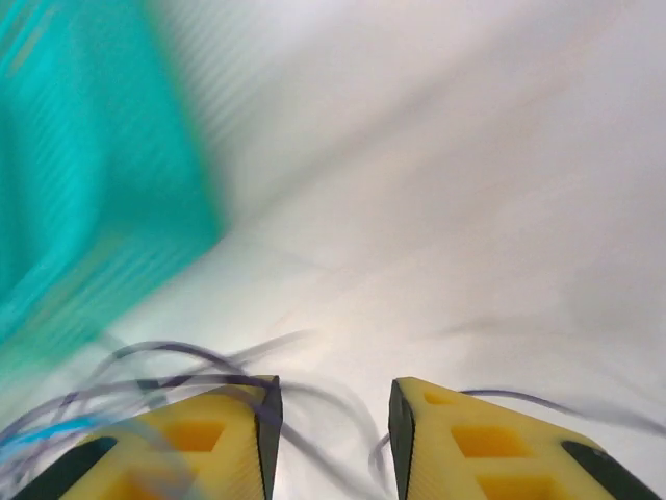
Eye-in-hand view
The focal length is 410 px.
Q: Could you estimate how far the teal basket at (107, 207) is from the camera, in centimetres? No need to be exact.
A: 15
Q: how much left or right till im lined up with the teal basket
Measure in centimetres. No need to be exact. Use signs: + is left.
A: 8
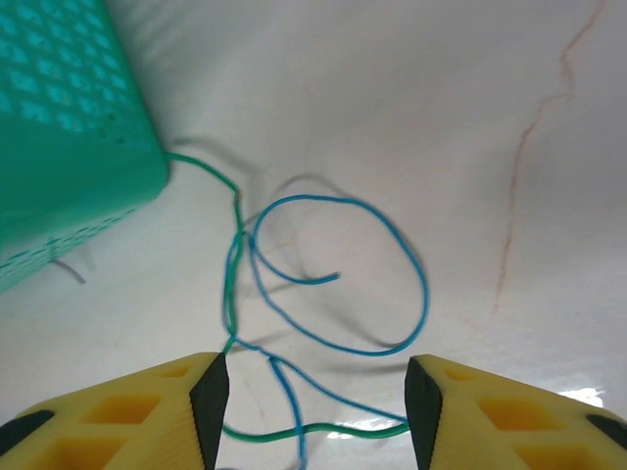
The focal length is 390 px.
Q: Could you estimate how far the teal basket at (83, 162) is from the camera, in centimetres? No need to be exact.
A: 13
Q: how much left or right till im lined up with the teal basket
Measure in centimetres. No need to be exact. Positive means left.
A: 8
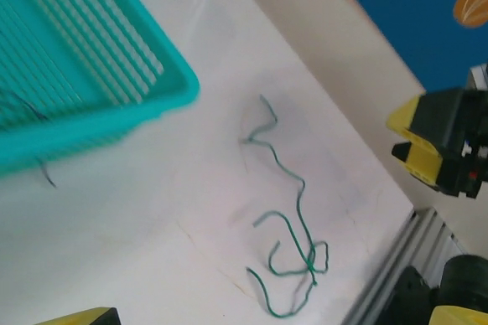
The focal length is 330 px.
Q: Could you estimate how far the teal basket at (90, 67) is from the camera, in centimetres? No need to be exact.
A: 34
Q: how much left or right till im lined up with the teal basket
Measure in centimetres. No need to be exact. Count left as positive.
A: 19
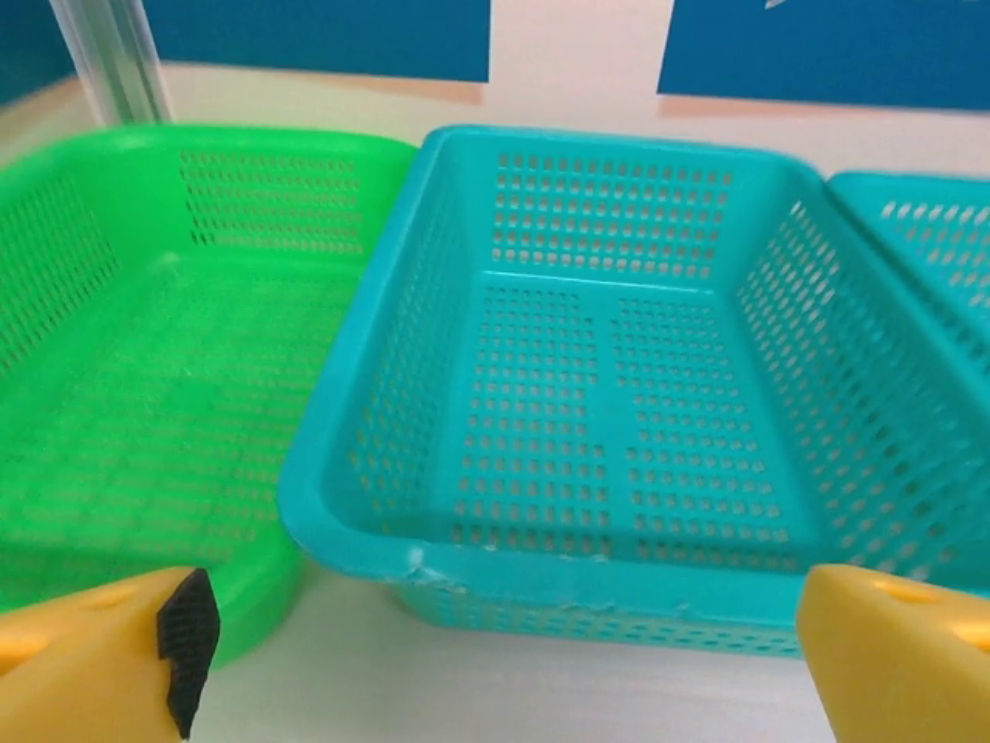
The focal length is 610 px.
Q: Could you estimate how far the teal basket at (925, 220) is from the camera, in centimetres? No need to be exact.
A: 38
Q: how much left or right till im lined up with the teal basket at (925, 220)
Measure in centimetres. No need to be exact. Count left as positive.
A: -27
